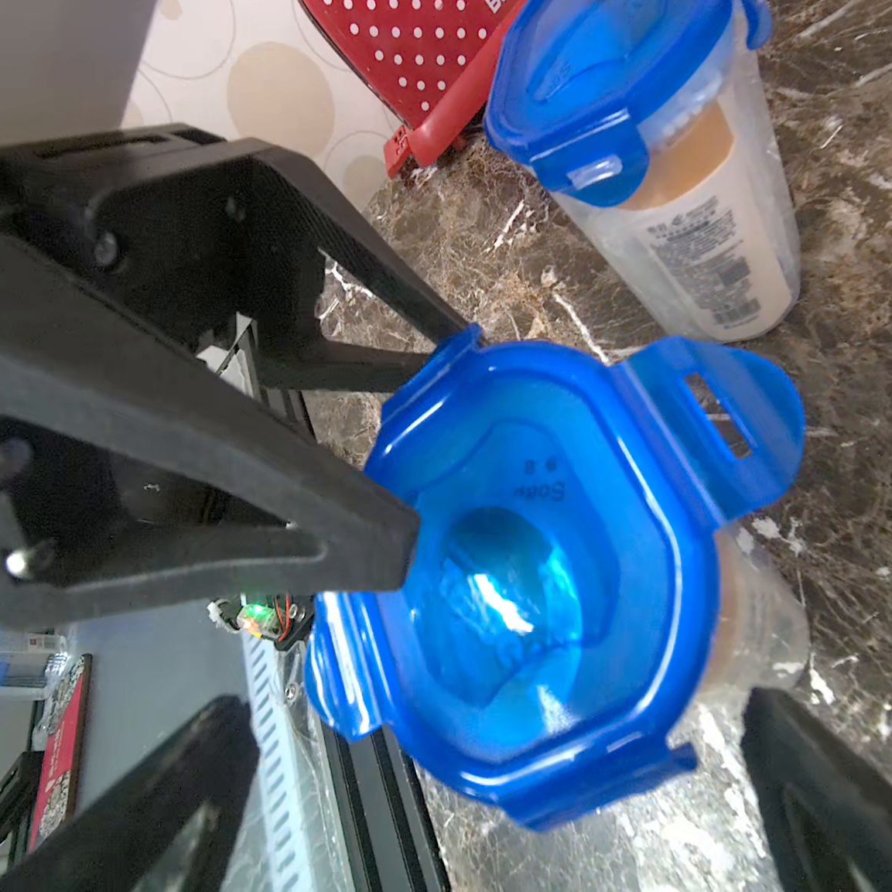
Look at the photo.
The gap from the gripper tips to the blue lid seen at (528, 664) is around 11 mm.
